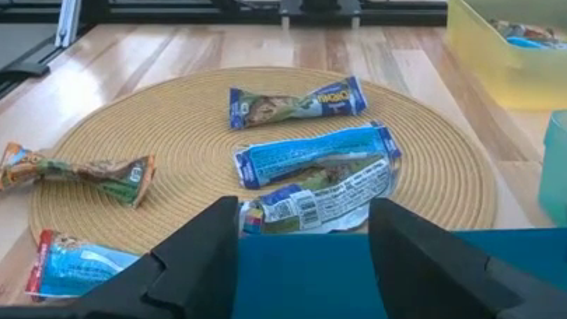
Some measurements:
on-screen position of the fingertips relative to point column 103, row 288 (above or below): above
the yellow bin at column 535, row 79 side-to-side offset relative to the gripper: 26.1 cm right
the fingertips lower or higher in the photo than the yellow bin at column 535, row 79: lower
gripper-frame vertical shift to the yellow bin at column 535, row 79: 5.0 cm down
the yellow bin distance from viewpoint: 44.9 cm
